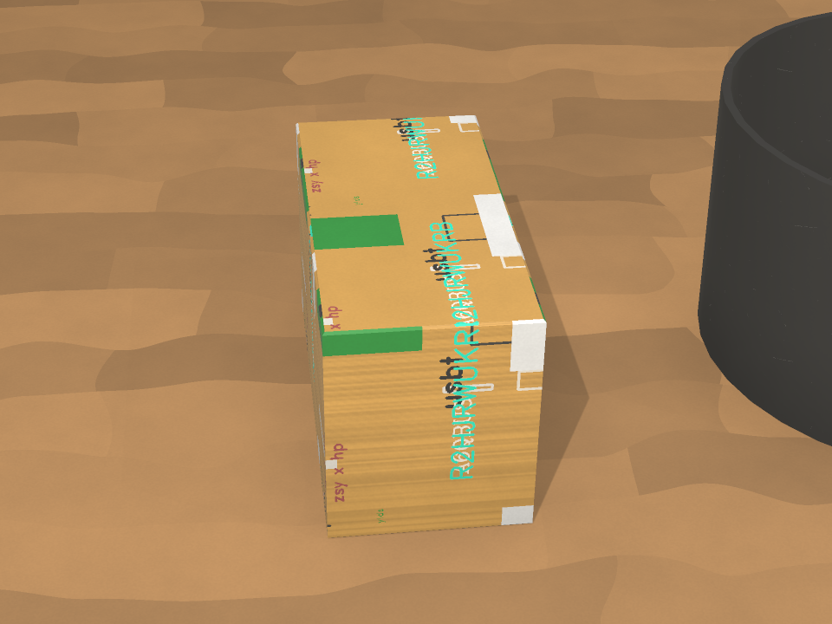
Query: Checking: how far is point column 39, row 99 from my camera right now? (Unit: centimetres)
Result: 73.0 centimeters.
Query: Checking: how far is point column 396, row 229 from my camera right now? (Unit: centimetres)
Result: 48.0 centimeters.
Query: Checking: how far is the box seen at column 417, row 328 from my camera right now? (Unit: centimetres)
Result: 43.5 centimeters.
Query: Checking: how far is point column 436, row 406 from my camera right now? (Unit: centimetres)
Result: 45.1 centimeters.
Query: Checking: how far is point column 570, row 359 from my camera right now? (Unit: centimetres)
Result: 55.7 centimeters.
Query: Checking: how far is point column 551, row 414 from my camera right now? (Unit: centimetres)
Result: 52.9 centimeters.
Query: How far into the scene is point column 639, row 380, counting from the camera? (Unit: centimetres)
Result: 54.7 centimeters.
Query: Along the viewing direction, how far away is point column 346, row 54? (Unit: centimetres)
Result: 77.7 centimeters.
